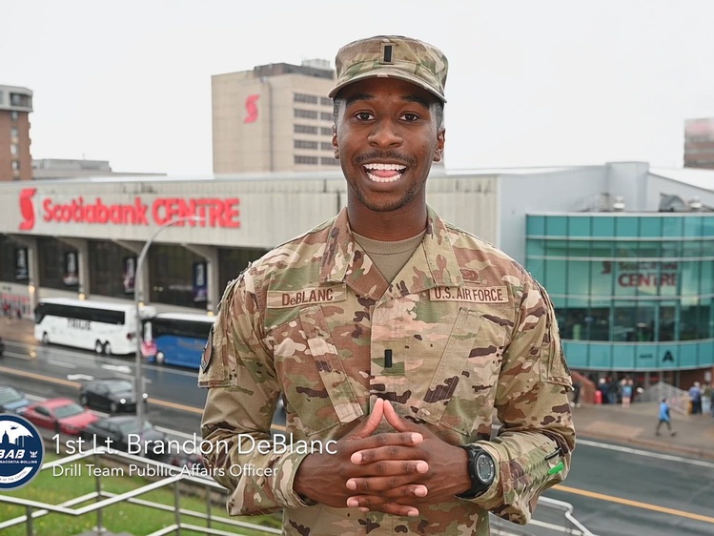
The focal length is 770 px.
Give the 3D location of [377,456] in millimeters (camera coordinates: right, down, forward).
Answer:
(73, 650, 2659)

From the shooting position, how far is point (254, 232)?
3626cm

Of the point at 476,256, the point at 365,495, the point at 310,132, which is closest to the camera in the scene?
the point at 365,495

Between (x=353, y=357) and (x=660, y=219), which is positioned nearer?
(x=353, y=357)

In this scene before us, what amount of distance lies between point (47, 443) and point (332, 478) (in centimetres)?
1855

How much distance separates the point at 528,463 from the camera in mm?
3003

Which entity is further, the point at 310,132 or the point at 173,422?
the point at 310,132

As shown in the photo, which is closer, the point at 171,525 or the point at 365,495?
the point at 365,495

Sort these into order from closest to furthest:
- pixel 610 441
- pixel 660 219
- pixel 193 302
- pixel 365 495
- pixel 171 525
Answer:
pixel 365 495 → pixel 171 525 → pixel 610 441 → pixel 660 219 → pixel 193 302

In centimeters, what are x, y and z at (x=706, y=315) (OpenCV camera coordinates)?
(1438, 194, 3116)

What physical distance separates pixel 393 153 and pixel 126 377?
32394 millimetres

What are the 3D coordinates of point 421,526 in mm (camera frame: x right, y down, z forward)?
(260, 1035, 3073)

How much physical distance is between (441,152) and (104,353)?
124 feet

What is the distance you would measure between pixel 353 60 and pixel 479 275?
102 cm

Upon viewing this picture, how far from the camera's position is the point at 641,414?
28031mm

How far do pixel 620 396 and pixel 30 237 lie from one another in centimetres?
3856

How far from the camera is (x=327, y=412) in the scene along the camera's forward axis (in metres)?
3.10

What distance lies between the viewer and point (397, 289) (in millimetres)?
3133

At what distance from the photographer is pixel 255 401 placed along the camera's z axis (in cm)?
320

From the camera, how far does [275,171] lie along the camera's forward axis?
6096cm

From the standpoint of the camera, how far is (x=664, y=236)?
97.0 ft

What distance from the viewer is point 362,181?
3.07 meters

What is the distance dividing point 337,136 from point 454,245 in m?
0.68
